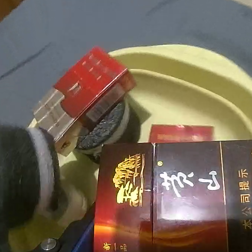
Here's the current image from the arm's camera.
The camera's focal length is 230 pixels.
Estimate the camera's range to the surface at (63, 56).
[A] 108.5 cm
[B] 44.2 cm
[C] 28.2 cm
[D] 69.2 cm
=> [B] 44.2 cm
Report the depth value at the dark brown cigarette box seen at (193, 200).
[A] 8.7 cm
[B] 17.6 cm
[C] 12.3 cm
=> [A] 8.7 cm
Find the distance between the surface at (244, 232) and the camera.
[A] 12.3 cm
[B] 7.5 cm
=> [B] 7.5 cm
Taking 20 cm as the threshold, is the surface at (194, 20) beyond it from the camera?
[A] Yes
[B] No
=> [A] Yes
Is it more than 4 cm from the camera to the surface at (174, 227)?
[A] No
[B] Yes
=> [B] Yes
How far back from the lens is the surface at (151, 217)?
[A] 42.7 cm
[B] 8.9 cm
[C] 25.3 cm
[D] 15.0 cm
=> [B] 8.9 cm
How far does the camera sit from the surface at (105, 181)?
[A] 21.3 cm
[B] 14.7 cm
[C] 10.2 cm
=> [C] 10.2 cm
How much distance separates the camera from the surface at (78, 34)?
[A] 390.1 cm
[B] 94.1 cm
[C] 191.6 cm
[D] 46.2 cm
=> [D] 46.2 cm
